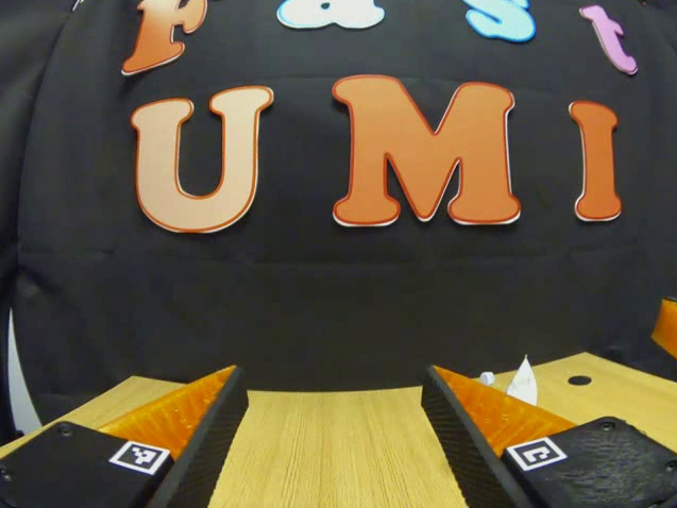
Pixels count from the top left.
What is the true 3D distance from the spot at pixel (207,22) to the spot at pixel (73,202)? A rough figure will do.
Around 52 centimeters.
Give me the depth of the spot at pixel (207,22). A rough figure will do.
The depth is 52 centimeters.
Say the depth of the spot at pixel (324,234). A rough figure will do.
About 59 centimeters from the camera.
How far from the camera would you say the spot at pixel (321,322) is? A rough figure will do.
That's 62 centimeters.
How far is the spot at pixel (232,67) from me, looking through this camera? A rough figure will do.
54 centimeters from the camera.
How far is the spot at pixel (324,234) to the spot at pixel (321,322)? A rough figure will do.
Roughly 18 centimeters in a straight line.
